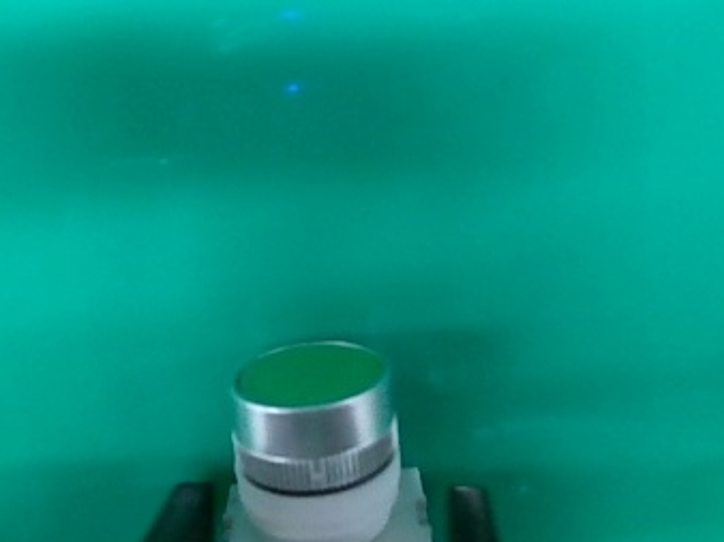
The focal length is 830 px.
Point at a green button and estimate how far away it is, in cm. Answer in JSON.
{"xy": [305, 373], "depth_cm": 14.0}
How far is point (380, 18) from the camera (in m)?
0.137
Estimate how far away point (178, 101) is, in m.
0.138
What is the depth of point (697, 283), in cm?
15.4
